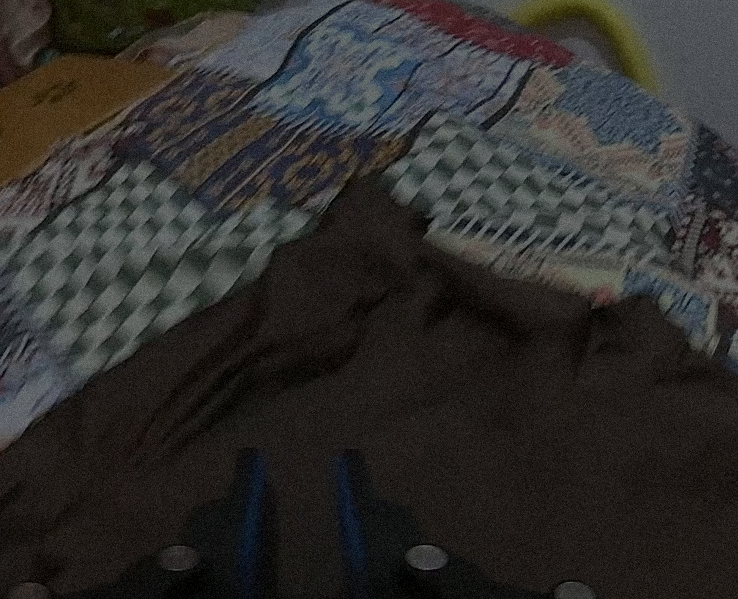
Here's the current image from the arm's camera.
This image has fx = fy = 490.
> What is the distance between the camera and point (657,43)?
around 88.3 cm
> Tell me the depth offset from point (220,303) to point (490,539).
around -5.7 cm
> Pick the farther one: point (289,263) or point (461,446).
point (289,263)
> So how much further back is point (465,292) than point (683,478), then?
around 5.4 cm
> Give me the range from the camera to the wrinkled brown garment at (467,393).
around 16.4 cm
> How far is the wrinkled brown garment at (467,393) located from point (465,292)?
around 4.2 cm
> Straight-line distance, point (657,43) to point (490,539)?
around 121.1 cm
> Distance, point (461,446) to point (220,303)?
around 10.4 cm
